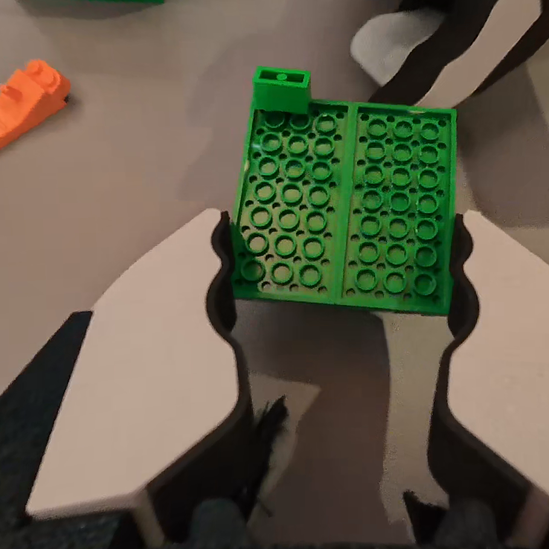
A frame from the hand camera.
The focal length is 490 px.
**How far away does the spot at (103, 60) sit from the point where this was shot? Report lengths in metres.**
0.216 metres.

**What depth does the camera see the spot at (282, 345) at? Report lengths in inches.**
6.8 inches.

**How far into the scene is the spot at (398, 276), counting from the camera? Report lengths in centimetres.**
13.5 centimetres.

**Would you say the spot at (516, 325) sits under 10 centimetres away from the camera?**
Yep.

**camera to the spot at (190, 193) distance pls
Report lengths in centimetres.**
19.3 centimetres.

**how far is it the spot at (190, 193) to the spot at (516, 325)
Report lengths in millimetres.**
140 millimetres.

